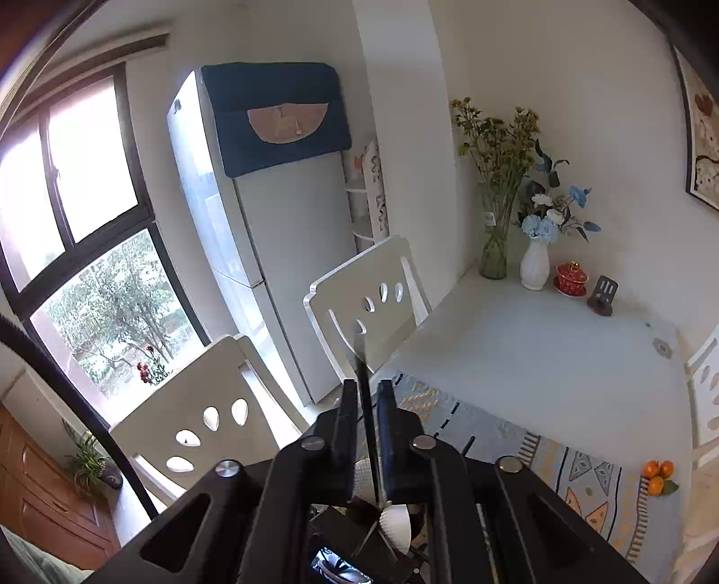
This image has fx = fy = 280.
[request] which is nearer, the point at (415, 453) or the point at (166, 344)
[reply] the point at (415, 453)
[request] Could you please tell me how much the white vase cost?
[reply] I can't tell the price of the white vase from a photo.
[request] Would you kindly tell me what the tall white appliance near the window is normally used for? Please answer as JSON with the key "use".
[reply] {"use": "keeping food and drinks cold"}
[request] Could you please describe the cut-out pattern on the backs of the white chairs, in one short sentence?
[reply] The chair backs have a row of teardrop-shaped holes.
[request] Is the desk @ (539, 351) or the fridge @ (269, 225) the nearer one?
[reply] the desk
